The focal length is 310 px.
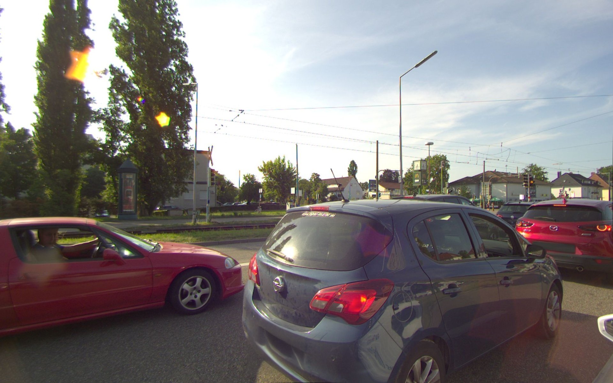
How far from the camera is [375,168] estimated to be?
4384 centimetres

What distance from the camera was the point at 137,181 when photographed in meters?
34.6

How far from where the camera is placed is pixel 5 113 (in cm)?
3639

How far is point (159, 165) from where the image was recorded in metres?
35.8

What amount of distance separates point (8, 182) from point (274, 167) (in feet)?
146

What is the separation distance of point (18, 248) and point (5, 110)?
47.1 metres

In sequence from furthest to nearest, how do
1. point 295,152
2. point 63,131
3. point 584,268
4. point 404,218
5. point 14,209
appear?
1. point 295,152
2. point 14,209
3. point 63,131
4. point 584,268
5. point 404,218

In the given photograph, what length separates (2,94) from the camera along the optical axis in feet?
117

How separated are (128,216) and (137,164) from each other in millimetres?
7820

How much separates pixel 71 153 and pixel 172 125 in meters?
10.8

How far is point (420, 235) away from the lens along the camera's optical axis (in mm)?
2329

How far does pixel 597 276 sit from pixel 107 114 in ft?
126

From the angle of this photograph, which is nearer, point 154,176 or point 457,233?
point 457,233

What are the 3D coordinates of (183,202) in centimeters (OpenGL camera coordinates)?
(-2408, -157, -6057)

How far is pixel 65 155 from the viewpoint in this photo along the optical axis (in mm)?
33879

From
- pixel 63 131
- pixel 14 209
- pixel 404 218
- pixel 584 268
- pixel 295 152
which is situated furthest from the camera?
pixel 295 152

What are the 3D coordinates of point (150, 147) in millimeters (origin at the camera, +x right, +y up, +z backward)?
(-16780, 4665, -33274)

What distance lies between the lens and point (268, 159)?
61697mm

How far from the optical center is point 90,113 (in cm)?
3174

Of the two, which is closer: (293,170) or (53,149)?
(53,149)

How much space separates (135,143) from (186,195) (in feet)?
84.6

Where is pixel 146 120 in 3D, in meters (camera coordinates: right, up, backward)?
(-17.01, 7.38, -32.89)

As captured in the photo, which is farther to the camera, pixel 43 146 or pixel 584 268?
pixel 43 146
